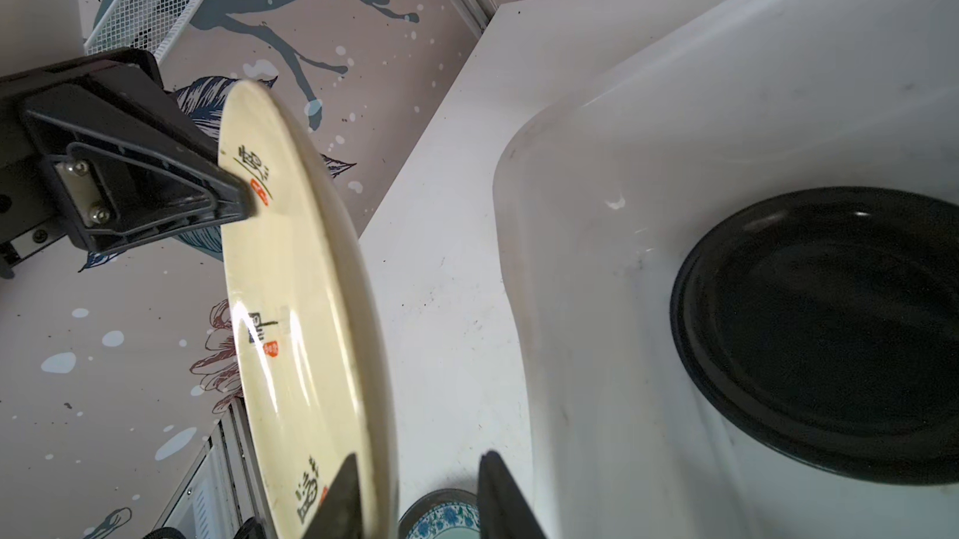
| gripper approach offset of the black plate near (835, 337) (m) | 0.107 |
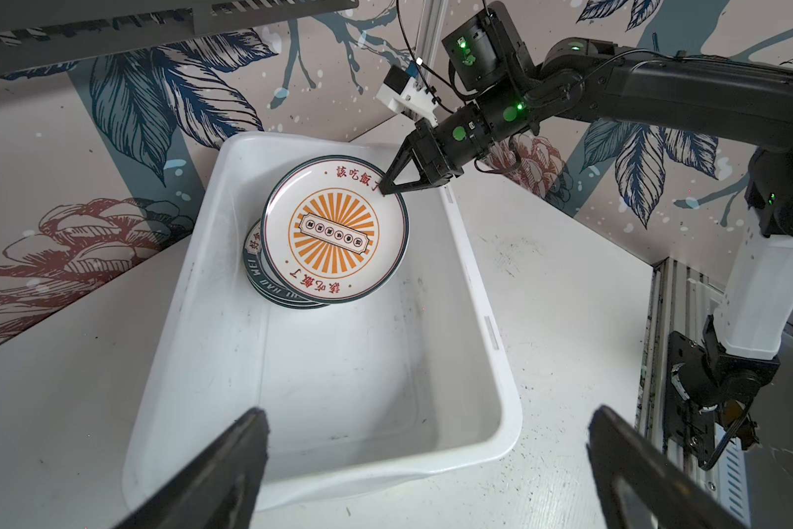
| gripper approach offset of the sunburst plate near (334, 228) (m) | 0.324 |
